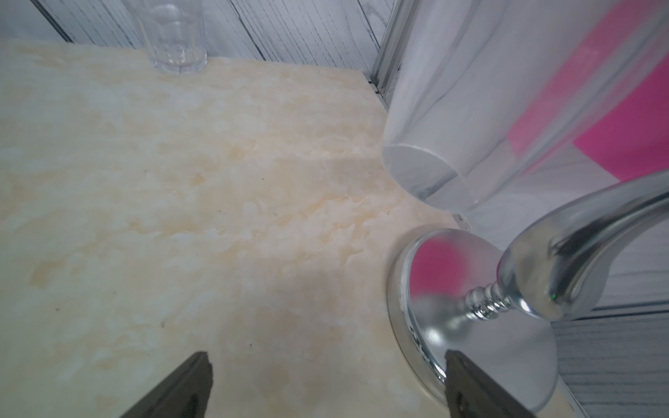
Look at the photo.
Q1. Please estimate how far the silver stand seen at 453,282 lies ahead of the gripper tips along its pointing axis. Give it in cm. Roughly is fine.
A1. 9 centimeters

Q2. If I wanted my jaws lined up with the silver stand seen at 453,282, how far would I slide sideways (cm)? Roughly is fine.
A2. Right: 10 centimeters

